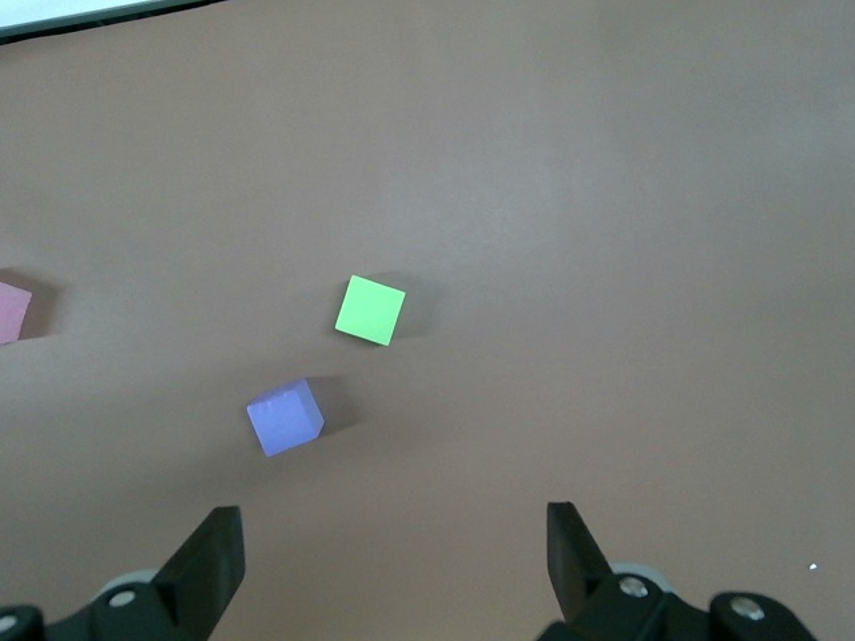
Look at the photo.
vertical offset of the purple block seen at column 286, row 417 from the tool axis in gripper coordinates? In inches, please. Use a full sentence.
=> The up/down offset of the purple block seen at column 286, row 417 from the tool axis, in the tool frame, is 3.4 inches down.
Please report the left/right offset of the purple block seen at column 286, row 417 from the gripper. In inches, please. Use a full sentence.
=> Compared with the fingertips, the purple block seen at column 286, row 417 sits off to the side by 5.5 inches left.
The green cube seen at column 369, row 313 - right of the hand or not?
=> no
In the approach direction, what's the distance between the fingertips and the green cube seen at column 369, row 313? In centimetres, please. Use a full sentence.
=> Depth-wise, along the approach, the green cube seen at column 369, row 313 lies in front of the fingers by 39.4 centimetres.
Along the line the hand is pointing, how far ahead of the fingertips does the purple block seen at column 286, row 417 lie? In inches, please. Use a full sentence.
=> For the fingertips to be even with the purple block seen at column 286, row 417, the arm must advance 15.1 inches.
